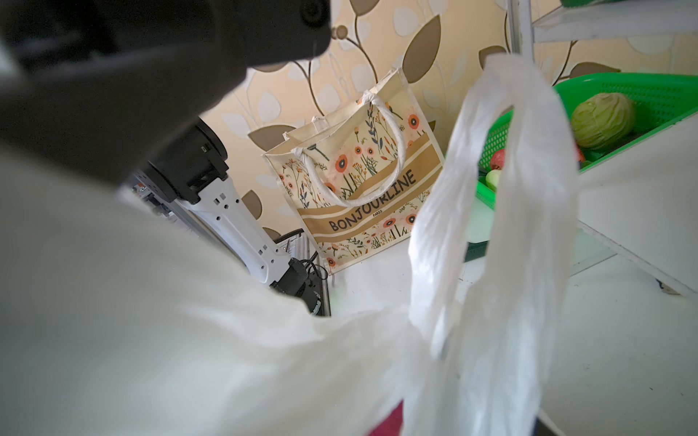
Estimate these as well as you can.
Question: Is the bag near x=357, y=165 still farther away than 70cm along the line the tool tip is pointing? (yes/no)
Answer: no

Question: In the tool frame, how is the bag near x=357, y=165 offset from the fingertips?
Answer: right 0.5cm, down 4.8cm, forward 38.8cm

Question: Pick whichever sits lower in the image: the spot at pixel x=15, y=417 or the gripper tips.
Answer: the spot at pixel x=15, y=417

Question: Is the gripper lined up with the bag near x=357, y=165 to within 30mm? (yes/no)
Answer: no

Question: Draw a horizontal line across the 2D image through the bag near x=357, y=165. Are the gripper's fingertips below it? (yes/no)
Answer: yes

